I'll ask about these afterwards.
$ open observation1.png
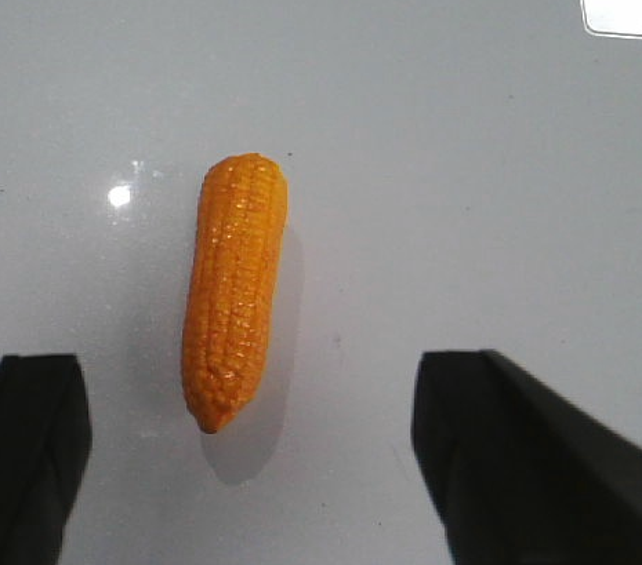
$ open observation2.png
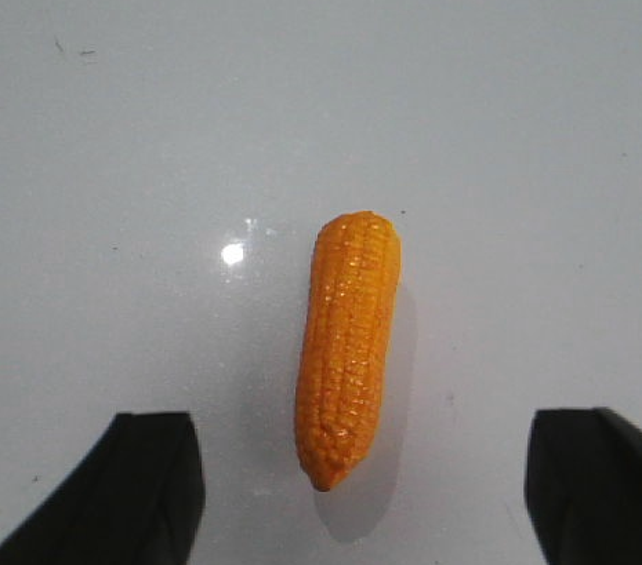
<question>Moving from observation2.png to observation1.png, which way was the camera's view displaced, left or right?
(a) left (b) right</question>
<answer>(b) right</answer>
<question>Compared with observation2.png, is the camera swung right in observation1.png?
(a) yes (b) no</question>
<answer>(a) yes</answer>
